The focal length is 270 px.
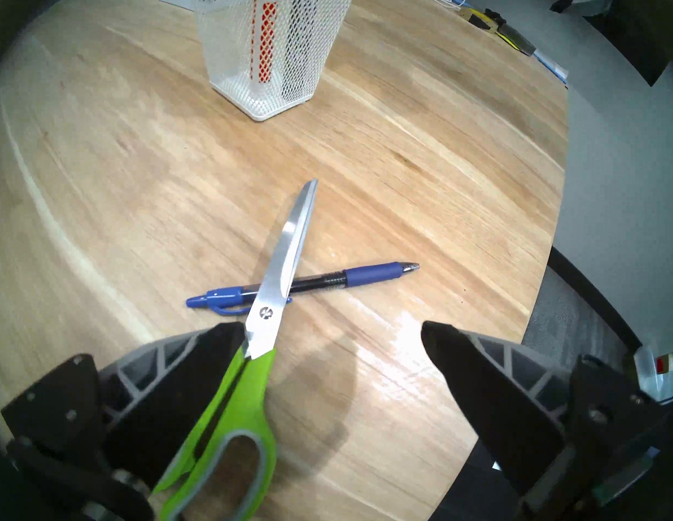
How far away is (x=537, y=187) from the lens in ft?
0.898

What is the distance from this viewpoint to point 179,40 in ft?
0.778

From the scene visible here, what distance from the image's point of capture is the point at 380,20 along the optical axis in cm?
38.1

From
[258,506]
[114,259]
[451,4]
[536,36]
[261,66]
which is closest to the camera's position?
[258,506]

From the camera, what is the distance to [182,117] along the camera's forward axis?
0.628 feet

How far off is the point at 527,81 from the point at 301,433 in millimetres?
694

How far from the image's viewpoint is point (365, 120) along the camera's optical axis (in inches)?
9.51

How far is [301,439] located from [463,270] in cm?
15.5

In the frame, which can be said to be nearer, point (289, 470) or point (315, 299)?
point (289, 470)

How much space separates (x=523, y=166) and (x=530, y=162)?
0.068 feet

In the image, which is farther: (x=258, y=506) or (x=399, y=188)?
(x=399, y=188)

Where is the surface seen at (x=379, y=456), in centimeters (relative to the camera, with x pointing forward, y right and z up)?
(13.0, 2.3, -10.4)

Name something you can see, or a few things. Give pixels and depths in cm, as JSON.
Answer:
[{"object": "scissors", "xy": [287, 258], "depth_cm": 14.5}, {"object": "blue pen", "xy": [366, 278], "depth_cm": 16.1}]

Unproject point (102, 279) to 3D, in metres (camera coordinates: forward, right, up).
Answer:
(0.131, -0.132, -0.011)

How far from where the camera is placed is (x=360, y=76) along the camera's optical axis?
275 millimetres

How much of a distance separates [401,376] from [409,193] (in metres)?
0.139

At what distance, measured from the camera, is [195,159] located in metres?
0.178

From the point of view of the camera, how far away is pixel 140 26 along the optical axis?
24.0 cm
